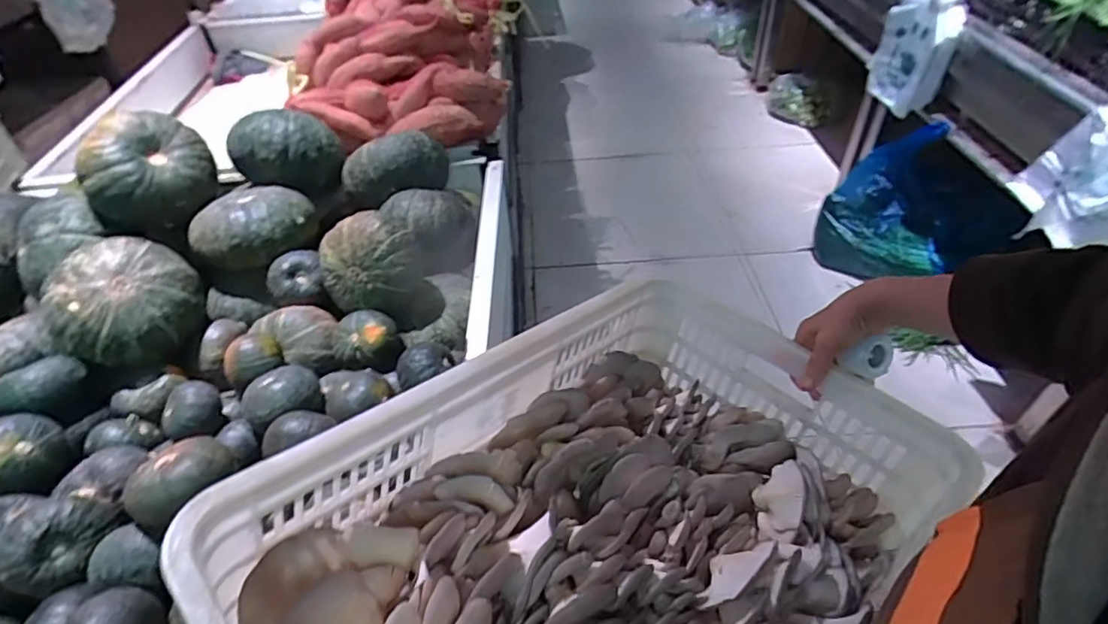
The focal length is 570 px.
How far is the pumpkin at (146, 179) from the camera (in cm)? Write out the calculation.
Opposite edges: (75, 171), (216, 171)
Physical size: about 21.9 cm
Size in the image = 216 - 75 = 141 px
Distance from the camera = focal length * physical size / size in the image = 570 * 21.9 / 141 = 88.5 cm
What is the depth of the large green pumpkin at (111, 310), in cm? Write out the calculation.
Opposite edges: (38, 301), (204, 301)
Physical size: about 23.5 cm
Size in the image = 204 - 38 = 166 px
Distance from the camera = focal length * physical size / size in the image = 570 * 23.5 / 166 = 80.7 cm
